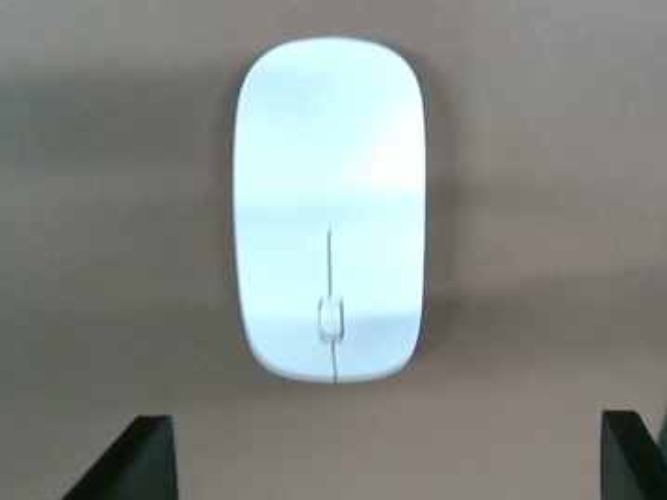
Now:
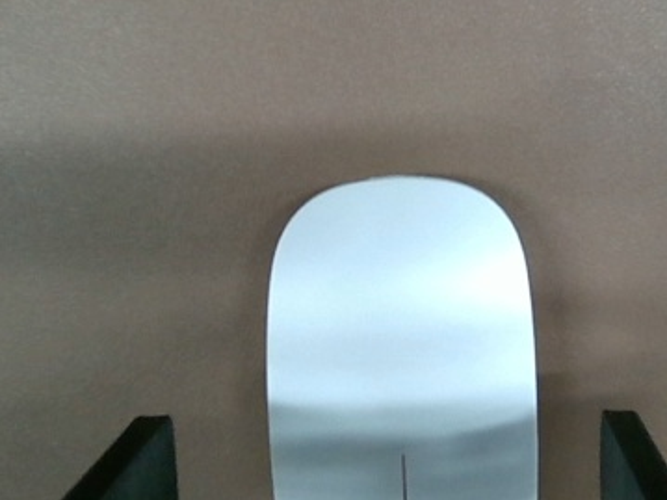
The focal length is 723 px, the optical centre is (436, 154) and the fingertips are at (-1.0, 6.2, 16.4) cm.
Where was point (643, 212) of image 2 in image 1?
[515, 75]
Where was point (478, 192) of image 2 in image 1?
[394, 54]
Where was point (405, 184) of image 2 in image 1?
[339, 45]
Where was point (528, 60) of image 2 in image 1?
out of view
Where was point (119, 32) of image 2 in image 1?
out of view
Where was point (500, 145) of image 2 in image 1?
[411, 20]
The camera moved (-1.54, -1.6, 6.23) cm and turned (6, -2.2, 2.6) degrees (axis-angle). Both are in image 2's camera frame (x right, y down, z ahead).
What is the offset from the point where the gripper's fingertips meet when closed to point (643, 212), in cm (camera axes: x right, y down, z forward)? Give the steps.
Match in image 1: (515, 75)
Lens distortion: small
Corrected for the turn = (515, 75) rotated by (-6, 2.2, -2.6) degrees = (541, 147)
Shift in x = 541 - 643 = -102 px
Pixels from centre = 541 - 436 = 105 px
Depth = (focal length · move right - pixels from centre · move ahead) / shift = (723 · (-1.54) - 105 · 6.23) / (-102) = (-1113.42 - 654.15) / (-102) = -1767.57 / (-102) = 17.3 cm
Right of the camera = (x - centre x) · depth / focal length = (643 - 436) · 17.3 / 723 = 5.0 cm
Down from the camera = (y - centre y) · depth / focal length = (212 - 154) · 17.3 / 723 = 1.4 cm
Offset = (right, down, depth) - fingertips = (5.0, 1.4, 17.3) - (-1.0, 6.2, 16.4) = (6.0, -4.8, 0.9) cm
Would closing now pinch that exact spot? no
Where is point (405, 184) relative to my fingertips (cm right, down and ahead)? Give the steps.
Match in image 1: (339, 45)
Lens distortion: small
Corrected for the turn = (339, 45) rotated by (-6, 2.2, -2.6) degrees = (365, 126)
Shift in y = 126 - 184 = -58 px
Pixels from centre = 126 - 154 = -28 px
Depth = (focal length · move down - pixels from centre · move ahead) / shift = (723 · (-1.6) - (-28) · 6.23) / (-58) = (-1156.8 - (-174.44)) / (-58) = -982.36 / (-58) = 16.9 cm
Right of the camera = (x - centre x) · depth / focal length = (405 - 436) · 16.9 / 723 = -0.7 cm
Down from the camera = (y - centre y) · depth / focal length = (184 - 154) · 16.9 / 723 = 0.7 cm
Offset = (right, down, depth) - fingertips = (-0.7, 0.7, 16.9) - (-1.0, 6.2, 16.4) = (0.3, -5.5, 0.5) cm
Would closing now pinch that exact spot? no
